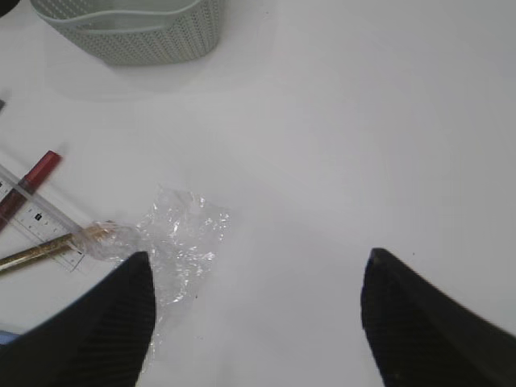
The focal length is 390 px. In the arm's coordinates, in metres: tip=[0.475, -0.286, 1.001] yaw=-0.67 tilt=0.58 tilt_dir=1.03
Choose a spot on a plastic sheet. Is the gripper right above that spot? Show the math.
Plastic sheet: pixel (181, 234)
Going straight down, the gripper lands at: (274, 247)
Gap right in the picture ≈ -0.082 m
Gap up in the picture ≈ 0.012 m
Picture right, in the arm's axes = (cos(yaw), sin(yaw)) = (cos(-0.67), sin(-0.67)) = (0.784, -0.621)
Picture up, in the arm's axes = (-sin(yaw), cos(yaw)) = (0.621, 0.784)
Move = gap right * picture right + gap up * picture up = -0.082 * (0.784, -0.621) + 0.012 * (0.621, 0.784) = (-0.057, 0.060) m
Goal = tip + move = (0.475, -0.286) + (-0.057, 0.060) = (0.418, -0.226) m
Length of the move = sqrt((-0.057)^2 + 0.060^2) = 0.083 m
Lined up (within 0.02 m)? 0.083 >= 0.02, so no
